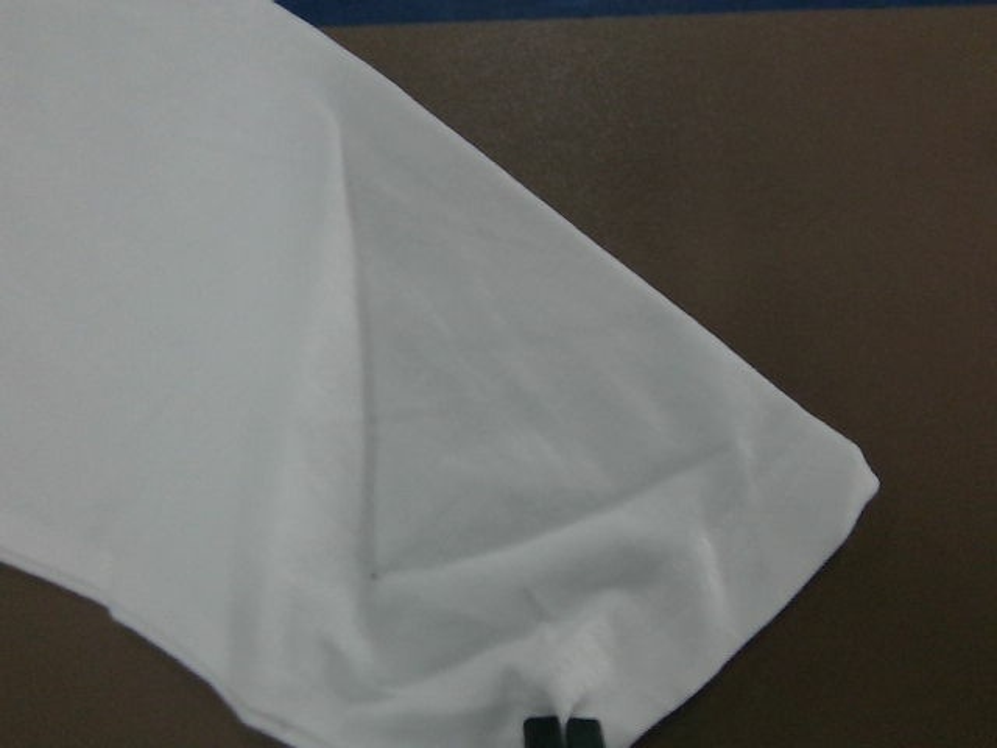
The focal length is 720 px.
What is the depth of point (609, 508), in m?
0.167
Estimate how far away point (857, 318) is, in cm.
17.4
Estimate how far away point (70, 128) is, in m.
0.190
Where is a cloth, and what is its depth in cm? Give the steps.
Position in the image: (359, 432)
Edges: (139, 631), (500, 170)
Size in the image = sqrt((500 - 139)^2 + (631 - 170)^2) = 586 px
True size ≈ 14.0 cm
Depth = focal length * true size / size in the image = 720 * 14.0 / 586 = 17.2 cm
